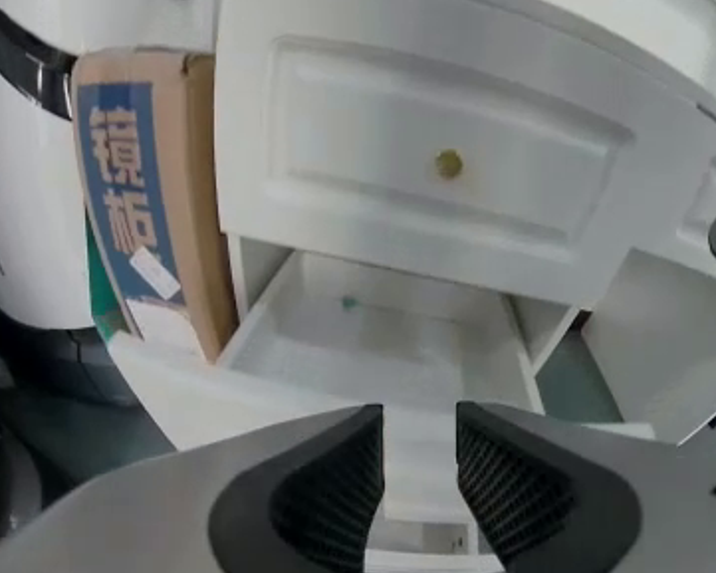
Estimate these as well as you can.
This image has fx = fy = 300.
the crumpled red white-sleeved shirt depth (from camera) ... Crumpled red white-sleeved shirt not visible
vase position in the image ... Can't see any vase
point (572, 359) distance from lens ... 88.4 cm
direct distance point (534, 278)–point (689, 405) ... 76.7 cm
